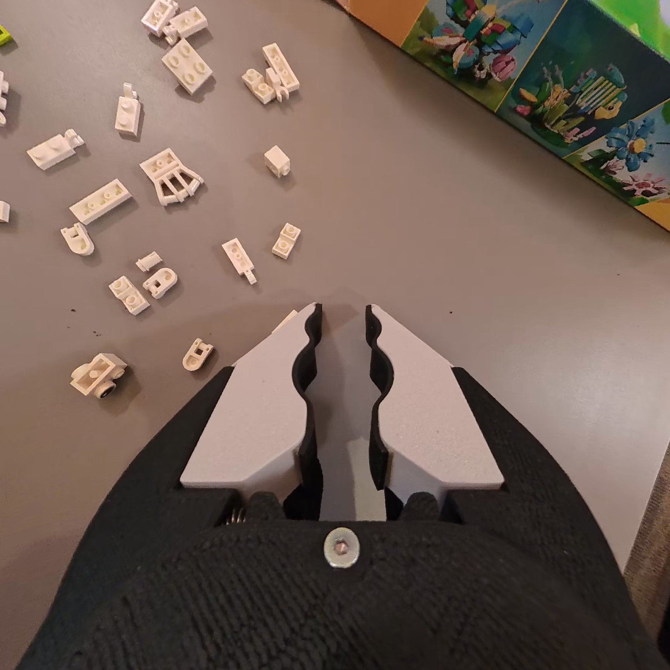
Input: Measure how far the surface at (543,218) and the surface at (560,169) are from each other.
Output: about 3.6 cm
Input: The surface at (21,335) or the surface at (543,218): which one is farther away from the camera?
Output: the surface at (543,218)
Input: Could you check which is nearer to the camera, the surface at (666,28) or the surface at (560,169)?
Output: the surface at (666,28)
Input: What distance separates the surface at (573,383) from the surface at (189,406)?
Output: about 19.7 cm
